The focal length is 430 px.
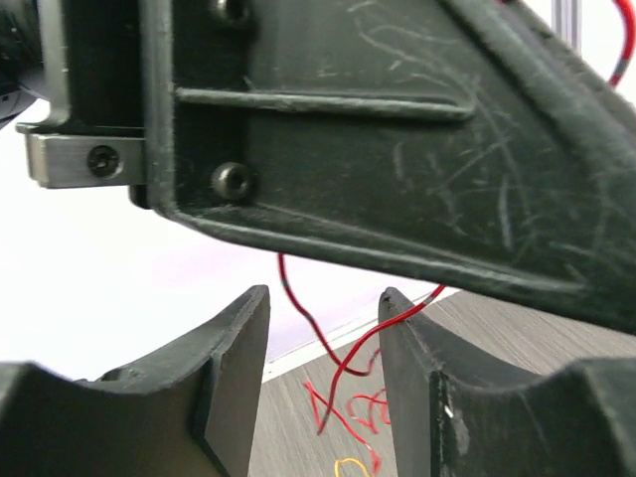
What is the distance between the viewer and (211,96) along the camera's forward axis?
0.073 m

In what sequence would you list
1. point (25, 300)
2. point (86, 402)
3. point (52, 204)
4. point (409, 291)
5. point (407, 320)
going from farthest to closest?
point (409, 291)
point (25, 300)
point (52, 204)
point (407, 320)
point (86, 402)

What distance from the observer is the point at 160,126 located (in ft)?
0.250

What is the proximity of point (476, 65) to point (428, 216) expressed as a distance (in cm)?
2.1

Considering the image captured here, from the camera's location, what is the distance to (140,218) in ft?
1.902

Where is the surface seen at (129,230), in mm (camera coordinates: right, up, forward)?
(-252, 11, 581)

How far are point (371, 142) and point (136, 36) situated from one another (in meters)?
0.052

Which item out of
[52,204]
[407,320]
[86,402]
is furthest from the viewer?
[52,204]

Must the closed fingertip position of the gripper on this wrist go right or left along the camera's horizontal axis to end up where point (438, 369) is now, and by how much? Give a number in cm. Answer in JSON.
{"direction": "right", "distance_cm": 2.1}

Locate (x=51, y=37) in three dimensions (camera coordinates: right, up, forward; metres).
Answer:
(-0.047, 0.035, 0.076)

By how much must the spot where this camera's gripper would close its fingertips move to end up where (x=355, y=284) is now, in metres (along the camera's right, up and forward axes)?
(0.063, -0.058, 0.578)

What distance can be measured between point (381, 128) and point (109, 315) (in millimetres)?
645

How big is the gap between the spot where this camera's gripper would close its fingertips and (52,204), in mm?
515

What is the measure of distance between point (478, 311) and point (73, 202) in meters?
0.568

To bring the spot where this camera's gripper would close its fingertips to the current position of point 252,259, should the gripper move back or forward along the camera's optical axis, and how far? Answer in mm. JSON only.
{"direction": "forward", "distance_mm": 506}

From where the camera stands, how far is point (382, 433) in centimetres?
49.8

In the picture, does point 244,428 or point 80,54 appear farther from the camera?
point 244,428

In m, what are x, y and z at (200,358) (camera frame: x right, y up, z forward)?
(-0.023, -0.023, 0.084)

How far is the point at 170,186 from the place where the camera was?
0.253 ft

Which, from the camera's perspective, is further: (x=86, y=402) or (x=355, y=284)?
(x=355, y=284)

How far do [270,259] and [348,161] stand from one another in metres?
0.601

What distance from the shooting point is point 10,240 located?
541 millimetres

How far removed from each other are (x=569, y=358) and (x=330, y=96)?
559 millimetres

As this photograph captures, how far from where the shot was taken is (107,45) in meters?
0.080

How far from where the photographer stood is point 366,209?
0.069 meters

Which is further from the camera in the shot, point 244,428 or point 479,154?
point 244,428

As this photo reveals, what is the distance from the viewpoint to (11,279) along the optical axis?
55.8 cm
